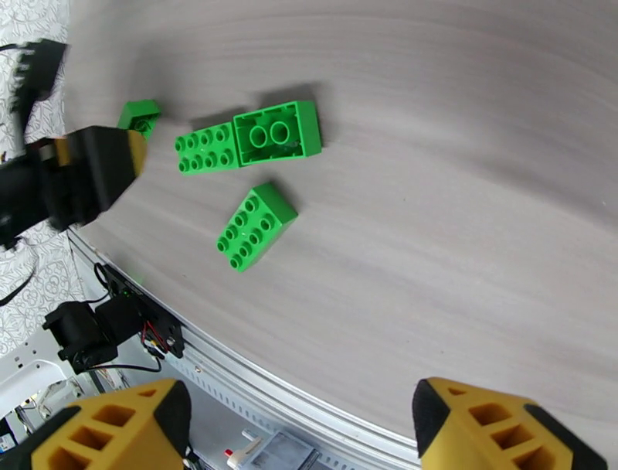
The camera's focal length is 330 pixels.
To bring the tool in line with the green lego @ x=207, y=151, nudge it left.
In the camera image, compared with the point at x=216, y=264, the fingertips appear lower.
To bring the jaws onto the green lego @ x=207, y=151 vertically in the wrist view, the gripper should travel 4.1 cm up.
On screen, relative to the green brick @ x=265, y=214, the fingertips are lower.
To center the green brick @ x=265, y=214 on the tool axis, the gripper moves 2.8 cm left and 0.4 cm up.
